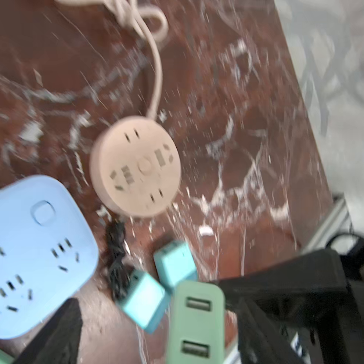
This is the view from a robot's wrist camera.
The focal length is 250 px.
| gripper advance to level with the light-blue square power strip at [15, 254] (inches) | 3 |
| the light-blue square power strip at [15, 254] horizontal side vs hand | left |
